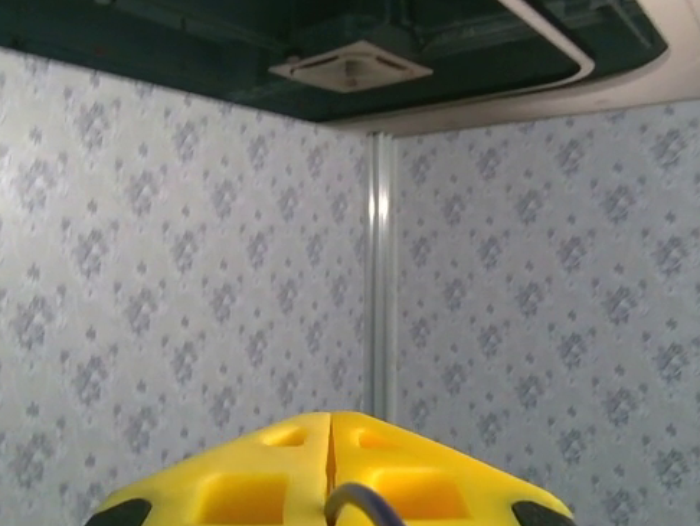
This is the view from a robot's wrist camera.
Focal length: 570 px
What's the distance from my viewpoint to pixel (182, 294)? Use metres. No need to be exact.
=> 0.66 metres or so.
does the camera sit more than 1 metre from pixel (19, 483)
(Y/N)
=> N
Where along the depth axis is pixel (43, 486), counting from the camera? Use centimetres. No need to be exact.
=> It's roughly 53 centimetres from the lens.
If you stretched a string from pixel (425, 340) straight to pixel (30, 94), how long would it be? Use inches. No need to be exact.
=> They're about 25 inches apart.
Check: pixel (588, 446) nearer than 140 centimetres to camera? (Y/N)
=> Y
